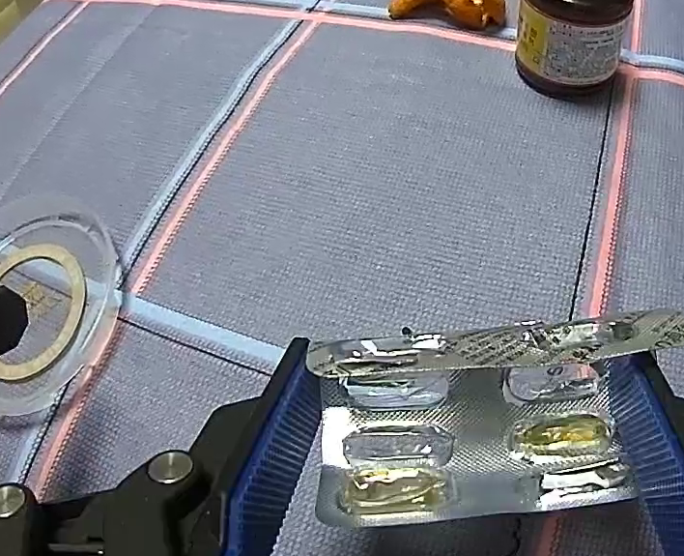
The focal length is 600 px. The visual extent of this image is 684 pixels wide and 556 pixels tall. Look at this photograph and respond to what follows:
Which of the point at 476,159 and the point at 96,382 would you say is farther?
the point at 476,159

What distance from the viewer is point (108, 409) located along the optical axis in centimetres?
18.1

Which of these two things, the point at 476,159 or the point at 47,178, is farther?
the point at 47,178

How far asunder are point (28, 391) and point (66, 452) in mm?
29

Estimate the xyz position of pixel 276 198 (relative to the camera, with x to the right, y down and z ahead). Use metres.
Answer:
(-0.024, -0.028, 0.214)

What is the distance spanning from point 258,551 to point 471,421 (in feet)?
0.174

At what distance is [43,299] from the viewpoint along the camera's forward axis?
0.677ft

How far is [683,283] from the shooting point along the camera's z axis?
17.1 centimetres

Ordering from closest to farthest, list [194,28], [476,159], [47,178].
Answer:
[476,159]
[47,178]
[194,28]

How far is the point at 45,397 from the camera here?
18.6 cm

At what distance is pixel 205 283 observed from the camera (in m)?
0.199

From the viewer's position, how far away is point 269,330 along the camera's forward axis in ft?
0.615

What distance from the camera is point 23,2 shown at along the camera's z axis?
188.4 cm

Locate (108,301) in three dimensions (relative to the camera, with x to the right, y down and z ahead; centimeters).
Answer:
(-8.4, 1.0, 20.2)

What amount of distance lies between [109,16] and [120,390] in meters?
0.225

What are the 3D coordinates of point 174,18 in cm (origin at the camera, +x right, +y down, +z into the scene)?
(-9.5, -13.2, 28.8)

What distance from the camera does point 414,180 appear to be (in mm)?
209

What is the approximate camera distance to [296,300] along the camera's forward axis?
191 millimetres

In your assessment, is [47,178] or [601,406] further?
[47,178]

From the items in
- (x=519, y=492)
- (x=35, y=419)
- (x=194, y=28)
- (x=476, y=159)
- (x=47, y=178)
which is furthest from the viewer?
(x=194, y=28)

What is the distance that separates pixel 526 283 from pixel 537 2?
104 mm

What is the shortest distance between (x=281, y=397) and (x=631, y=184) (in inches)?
6.22

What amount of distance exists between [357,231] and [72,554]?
0.484 feet
